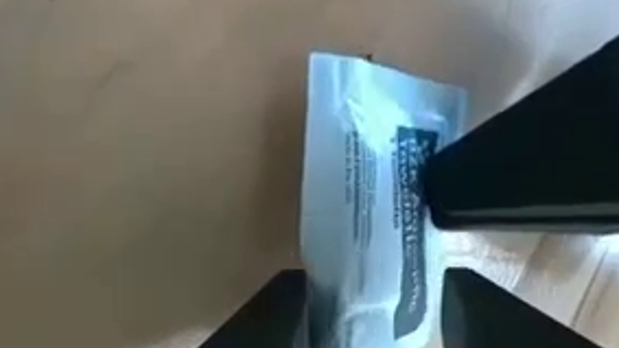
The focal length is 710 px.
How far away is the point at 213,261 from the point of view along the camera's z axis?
0.098 metres

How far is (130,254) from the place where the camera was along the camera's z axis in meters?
0.087

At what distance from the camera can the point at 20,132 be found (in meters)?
0.074

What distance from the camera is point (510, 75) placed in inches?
5.88

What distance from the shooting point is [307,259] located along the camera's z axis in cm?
10.4

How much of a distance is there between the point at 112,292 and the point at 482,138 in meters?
0.066

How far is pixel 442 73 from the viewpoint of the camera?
13.0cm

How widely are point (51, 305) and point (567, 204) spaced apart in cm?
7.7

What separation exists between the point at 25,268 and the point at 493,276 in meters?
0.114

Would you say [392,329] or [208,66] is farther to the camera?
[392,329]

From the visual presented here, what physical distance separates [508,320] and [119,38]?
0.183 feet

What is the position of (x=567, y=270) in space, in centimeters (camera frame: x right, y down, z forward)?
(7.2, 2.7, 19.6)

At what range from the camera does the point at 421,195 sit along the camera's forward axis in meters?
0.121

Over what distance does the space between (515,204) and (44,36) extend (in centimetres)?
7.5

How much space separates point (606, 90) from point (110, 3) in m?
0.079

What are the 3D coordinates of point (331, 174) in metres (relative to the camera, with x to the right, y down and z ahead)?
(0.003, 0.000, 0.104)

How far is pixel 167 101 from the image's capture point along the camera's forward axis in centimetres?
8.7

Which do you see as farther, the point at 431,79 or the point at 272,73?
the point at 431,79

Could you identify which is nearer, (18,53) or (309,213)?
(18,53)

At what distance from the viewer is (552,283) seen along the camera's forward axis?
191 mm

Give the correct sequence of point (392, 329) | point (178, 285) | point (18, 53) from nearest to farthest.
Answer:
point (18, 53) → point (178, 285) → point (392, 329)

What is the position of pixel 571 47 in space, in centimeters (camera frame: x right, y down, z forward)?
(6.2, -3.0, 16.9)

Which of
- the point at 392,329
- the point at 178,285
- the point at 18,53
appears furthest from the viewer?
the point at 392,329
